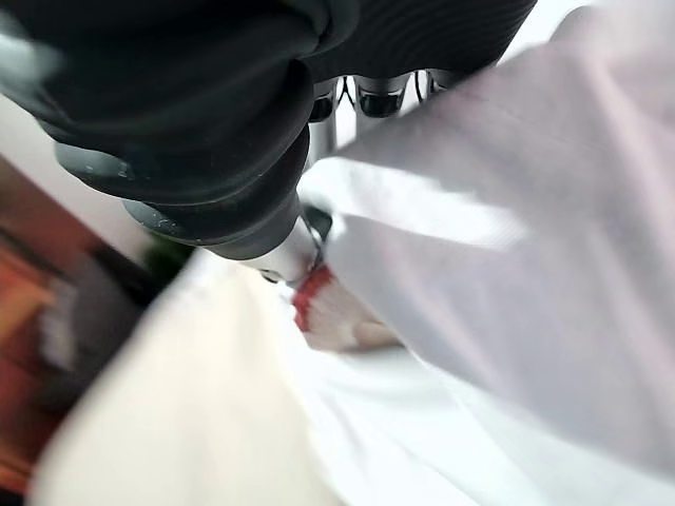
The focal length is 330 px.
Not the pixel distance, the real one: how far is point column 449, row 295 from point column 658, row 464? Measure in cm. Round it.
roughly 5 cm
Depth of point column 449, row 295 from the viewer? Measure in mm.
88 mm or so.
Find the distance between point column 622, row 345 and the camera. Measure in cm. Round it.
It's 7 cm away.
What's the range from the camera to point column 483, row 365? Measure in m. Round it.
Roughly 0.08 m.
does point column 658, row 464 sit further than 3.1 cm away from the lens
Yes
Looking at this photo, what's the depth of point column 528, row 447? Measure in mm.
I'd say 83 mm.
